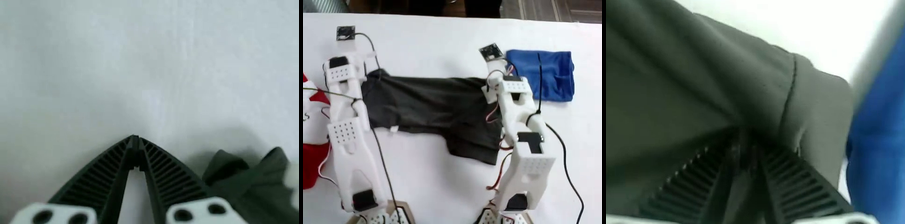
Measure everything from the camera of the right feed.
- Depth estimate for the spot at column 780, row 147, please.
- Approximately 117 mm.
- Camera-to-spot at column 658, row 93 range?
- It's roughly 119 mm from the lens.
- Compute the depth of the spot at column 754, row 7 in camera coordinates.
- 119 mm or so.
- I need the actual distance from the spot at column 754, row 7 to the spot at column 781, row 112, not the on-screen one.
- approx 44 mm
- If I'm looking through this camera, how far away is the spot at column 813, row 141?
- Somewhere near 123 mm.
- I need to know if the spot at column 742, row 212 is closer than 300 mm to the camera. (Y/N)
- Y
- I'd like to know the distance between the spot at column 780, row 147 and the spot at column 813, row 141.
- 15 mm or so.
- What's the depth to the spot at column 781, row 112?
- That's 118 mm.
